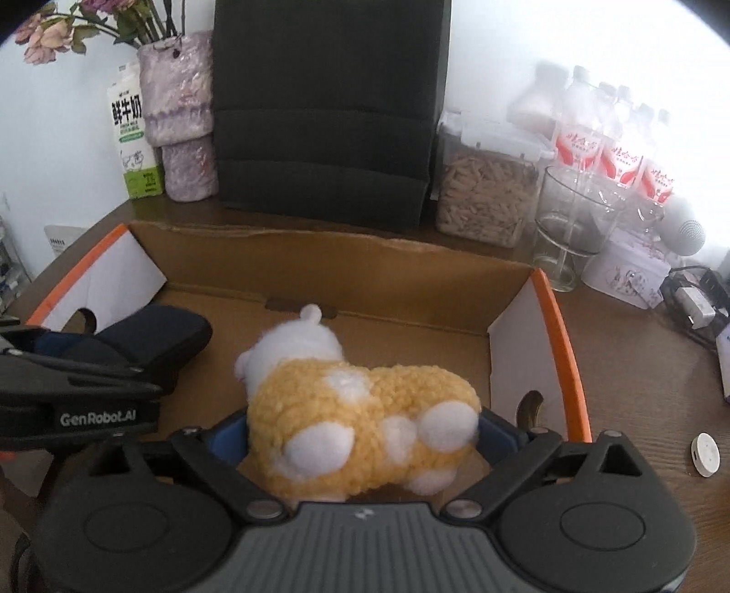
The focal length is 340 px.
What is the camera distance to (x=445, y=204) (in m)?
0.33

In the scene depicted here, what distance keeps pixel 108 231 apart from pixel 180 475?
0.46m

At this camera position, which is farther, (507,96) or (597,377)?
(507,96)

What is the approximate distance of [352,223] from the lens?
0.37 metres

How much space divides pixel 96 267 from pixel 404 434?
0.838 feet

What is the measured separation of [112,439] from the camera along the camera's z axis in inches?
2.80

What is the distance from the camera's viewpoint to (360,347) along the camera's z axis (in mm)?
241

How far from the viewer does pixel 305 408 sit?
0.10m

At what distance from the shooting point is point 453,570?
0.04m

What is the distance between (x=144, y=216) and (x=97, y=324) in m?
0.27

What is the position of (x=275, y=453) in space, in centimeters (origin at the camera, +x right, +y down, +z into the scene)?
(-2.8, 3.9, 10.0)

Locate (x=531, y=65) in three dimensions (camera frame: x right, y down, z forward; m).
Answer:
(0.195, -0.309, 0.271)

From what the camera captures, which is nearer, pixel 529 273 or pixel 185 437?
pixel 185 437

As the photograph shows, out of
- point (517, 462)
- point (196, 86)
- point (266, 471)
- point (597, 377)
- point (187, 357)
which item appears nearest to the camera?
point (517, 462)

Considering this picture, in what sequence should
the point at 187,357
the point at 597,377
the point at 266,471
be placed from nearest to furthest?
the point at 266,471 < the point at 187,357 < the point at 597,377

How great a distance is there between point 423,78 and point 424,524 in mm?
317

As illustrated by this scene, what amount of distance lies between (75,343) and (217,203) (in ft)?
1.02

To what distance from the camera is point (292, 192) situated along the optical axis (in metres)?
0.36

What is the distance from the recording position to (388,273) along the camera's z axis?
22.7cm

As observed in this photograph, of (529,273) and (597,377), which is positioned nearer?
(529,273)

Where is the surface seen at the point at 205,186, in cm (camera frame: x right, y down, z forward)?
(-22.2, -19.9, 40.4)

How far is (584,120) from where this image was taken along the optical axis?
10.54 inches

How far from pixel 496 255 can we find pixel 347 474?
0.31 meters
